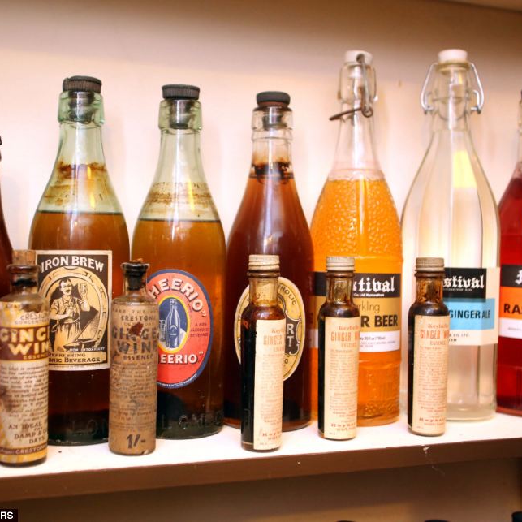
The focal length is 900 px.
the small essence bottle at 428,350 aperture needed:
3.1 centimeters
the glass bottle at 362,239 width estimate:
7.2 centimeters
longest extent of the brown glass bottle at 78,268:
27.9 centimeters
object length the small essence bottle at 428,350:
13.9 centimeters
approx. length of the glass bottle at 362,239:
31.8 centimeters
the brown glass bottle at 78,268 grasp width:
6.7 centimeters
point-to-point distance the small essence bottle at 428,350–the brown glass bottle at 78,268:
27.8 centimeters
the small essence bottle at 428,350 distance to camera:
70.3 centimeters
